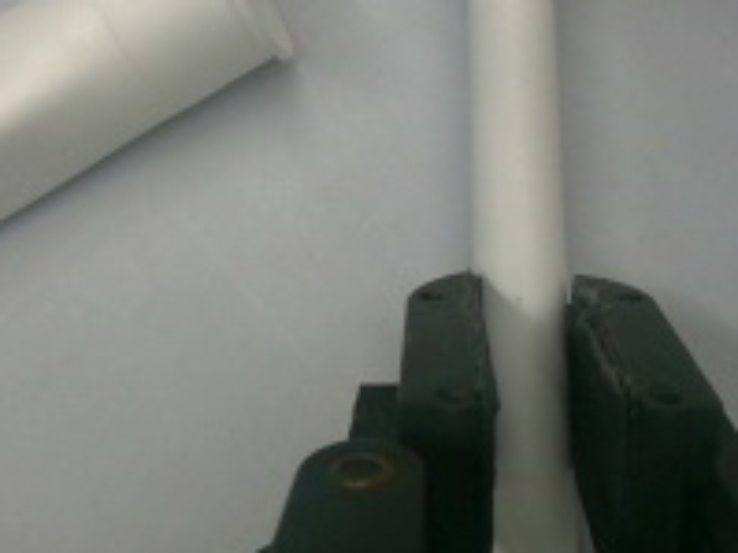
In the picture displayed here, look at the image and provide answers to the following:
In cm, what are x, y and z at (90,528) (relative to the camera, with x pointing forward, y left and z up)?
(12.8, 4.2, -3.9)

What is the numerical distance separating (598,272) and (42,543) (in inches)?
3.73

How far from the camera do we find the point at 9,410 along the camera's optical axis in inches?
5.33

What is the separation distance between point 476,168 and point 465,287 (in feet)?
0.05

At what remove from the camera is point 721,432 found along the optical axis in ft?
0.22

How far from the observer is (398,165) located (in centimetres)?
12.4

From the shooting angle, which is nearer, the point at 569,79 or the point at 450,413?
the point at 450,413

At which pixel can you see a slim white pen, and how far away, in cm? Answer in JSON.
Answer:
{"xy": [513, 131], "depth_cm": 9.0}

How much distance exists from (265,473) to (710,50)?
91 millimetres

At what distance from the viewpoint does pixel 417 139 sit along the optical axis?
0.407 ft

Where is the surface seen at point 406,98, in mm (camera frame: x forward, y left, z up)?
(126, -6, 28)

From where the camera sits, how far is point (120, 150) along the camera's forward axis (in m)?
0.14

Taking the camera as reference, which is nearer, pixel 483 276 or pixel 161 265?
pixel 483 276

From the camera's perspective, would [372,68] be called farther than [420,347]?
Yes

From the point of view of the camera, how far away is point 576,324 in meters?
0.08

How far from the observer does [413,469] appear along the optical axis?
0.219ft

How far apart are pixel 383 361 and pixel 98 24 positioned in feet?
0.20

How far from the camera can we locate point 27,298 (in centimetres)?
13.8
